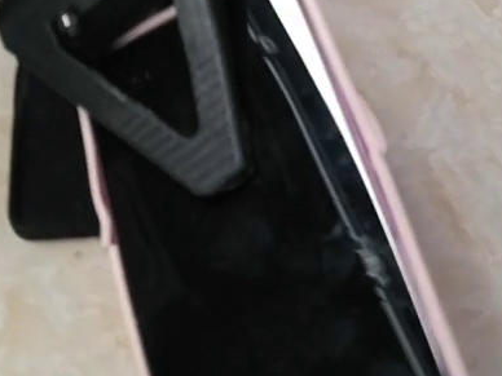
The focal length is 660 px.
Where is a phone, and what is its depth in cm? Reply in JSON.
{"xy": [291, 334], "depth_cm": 14.8}
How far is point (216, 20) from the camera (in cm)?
16.8
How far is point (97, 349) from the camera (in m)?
0.299
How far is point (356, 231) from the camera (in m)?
0.150
